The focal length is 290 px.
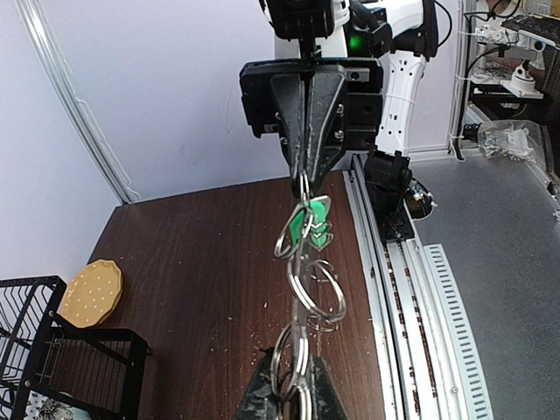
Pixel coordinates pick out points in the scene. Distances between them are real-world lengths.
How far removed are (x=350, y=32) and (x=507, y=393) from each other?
52.3 cm

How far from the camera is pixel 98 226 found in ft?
2.440

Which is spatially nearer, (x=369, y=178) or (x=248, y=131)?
(x=369, y=178)

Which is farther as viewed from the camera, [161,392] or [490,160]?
[490,160]

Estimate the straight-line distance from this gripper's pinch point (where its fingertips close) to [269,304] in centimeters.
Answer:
42.9

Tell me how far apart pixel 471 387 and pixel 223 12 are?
83.2cm

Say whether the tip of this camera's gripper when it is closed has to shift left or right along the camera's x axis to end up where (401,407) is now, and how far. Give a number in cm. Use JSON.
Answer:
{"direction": "right", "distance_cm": 16.2}

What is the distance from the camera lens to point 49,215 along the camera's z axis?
56.1 centimetres

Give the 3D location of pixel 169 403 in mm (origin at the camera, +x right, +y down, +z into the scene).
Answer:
(-198, 308, 396)

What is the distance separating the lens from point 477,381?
0.333 m

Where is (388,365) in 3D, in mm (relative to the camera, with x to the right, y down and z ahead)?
(152, 224, 395)

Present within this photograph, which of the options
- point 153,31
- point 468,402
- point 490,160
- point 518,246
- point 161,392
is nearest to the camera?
point 468,402

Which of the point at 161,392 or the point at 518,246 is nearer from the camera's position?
the point at 161,392

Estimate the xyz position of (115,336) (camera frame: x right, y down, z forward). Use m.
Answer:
(-0.321, 0.219, 0.454)

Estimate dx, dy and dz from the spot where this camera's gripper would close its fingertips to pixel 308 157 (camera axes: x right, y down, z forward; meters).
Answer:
(0.010, -0.084, 0.058)

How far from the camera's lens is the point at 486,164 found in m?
0.660

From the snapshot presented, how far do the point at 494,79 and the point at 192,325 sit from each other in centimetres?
149.2

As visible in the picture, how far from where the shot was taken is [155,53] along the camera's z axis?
57.7cm

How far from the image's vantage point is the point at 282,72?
0.568 feet

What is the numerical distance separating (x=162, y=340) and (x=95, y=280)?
27.6cm

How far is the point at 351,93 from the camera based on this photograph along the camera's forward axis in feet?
0.616

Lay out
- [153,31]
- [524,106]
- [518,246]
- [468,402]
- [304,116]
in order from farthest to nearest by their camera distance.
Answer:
[524,106]
[153,31]
[518,246]
[468,402]
[304,116]

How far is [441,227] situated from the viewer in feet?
1.814

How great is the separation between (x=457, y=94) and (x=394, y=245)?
43.1 cm

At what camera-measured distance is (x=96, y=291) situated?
581mm

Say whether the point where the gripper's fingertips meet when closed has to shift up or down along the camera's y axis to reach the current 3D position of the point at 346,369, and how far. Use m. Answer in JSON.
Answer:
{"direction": "down", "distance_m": 0.177}

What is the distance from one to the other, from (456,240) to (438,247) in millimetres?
45
